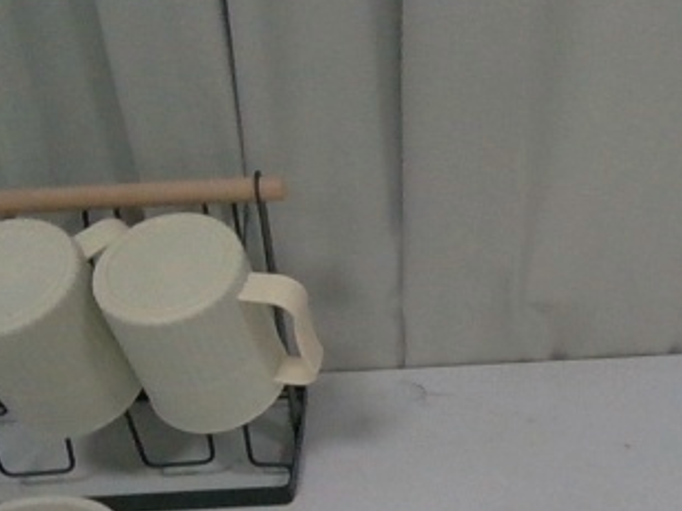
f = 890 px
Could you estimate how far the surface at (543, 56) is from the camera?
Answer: From where the picture was taken, the surface at (543, 56) is about 20.3 in away.
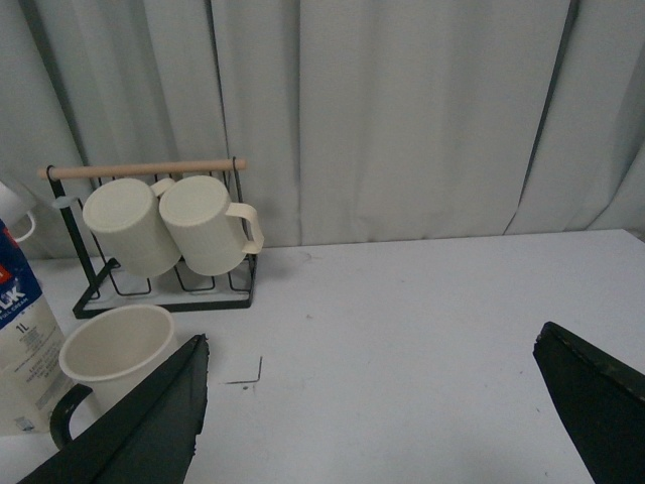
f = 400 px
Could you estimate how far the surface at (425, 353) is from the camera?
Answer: From where the picture was taken, the surface at (425, 353) is about 17.5 in away.
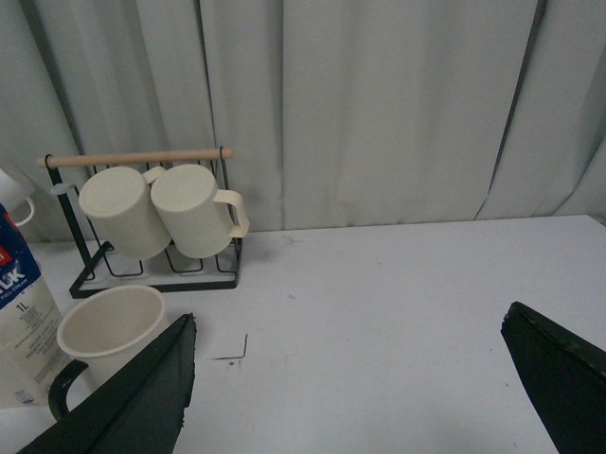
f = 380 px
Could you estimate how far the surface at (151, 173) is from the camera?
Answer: From where the picture was taken, the surface at (151, 173) is about 17.6 in away.
